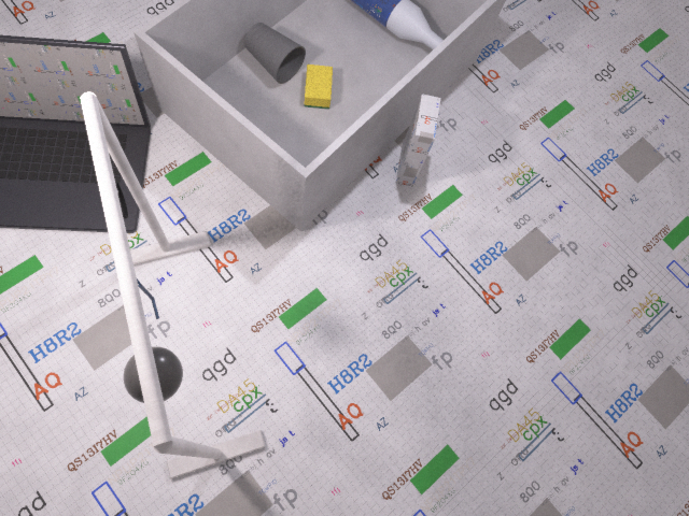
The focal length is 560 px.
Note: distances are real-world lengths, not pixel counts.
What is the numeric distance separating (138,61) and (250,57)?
0.779 ft

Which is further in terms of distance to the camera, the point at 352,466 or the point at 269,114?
the point at 269,114

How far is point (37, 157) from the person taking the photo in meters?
1.079

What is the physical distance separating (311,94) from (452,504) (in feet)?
2.736

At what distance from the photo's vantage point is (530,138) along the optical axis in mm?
1237

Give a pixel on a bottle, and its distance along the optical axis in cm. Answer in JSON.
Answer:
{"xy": [402, 19], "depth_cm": 122.9}

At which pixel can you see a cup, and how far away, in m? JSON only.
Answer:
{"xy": [273, 52], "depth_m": 1.140}

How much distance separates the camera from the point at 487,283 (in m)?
1.104

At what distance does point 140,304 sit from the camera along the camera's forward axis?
54.2cm

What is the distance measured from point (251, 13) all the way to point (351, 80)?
0.821ft

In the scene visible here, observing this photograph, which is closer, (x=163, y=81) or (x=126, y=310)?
(x=126, y=310)

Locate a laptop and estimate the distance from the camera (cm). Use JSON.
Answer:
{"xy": [57, 134], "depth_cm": 110.1}

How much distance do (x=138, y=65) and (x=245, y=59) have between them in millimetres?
228

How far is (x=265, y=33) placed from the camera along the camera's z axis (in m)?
1.152

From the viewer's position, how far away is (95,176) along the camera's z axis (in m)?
1.078

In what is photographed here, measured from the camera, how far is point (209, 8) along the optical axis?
1.047m

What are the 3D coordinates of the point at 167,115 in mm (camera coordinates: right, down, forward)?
(-367, -295, 1155)

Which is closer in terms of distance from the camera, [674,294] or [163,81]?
[163,81]

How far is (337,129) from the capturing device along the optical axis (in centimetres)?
118.7

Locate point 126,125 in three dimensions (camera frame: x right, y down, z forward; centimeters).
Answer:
(-43.8, -26.7, 112.2)

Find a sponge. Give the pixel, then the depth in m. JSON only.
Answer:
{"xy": [318, 86], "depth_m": 1.175}
